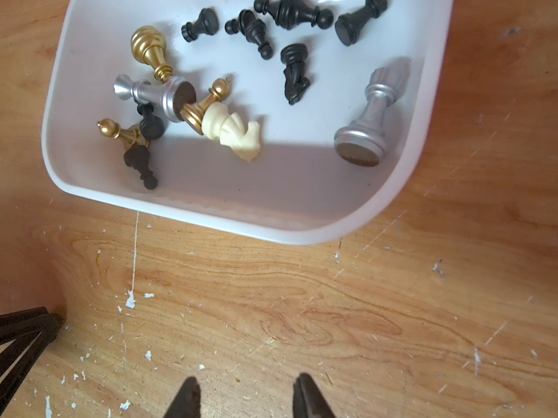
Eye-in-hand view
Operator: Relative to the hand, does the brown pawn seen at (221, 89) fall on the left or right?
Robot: left
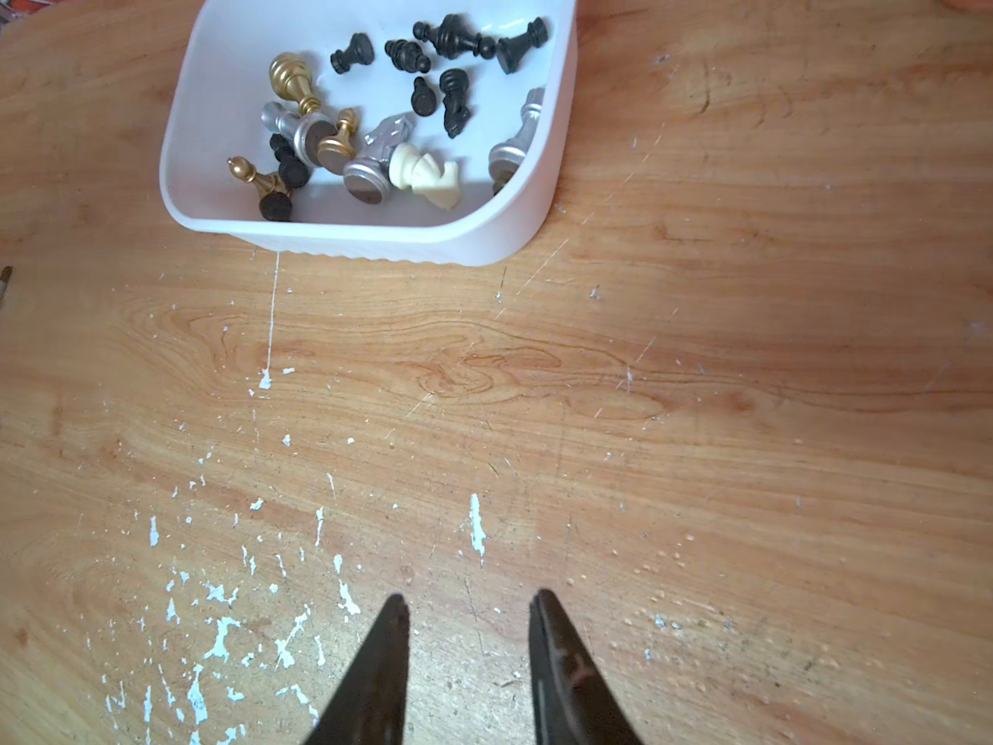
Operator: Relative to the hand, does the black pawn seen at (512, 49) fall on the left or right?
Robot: right
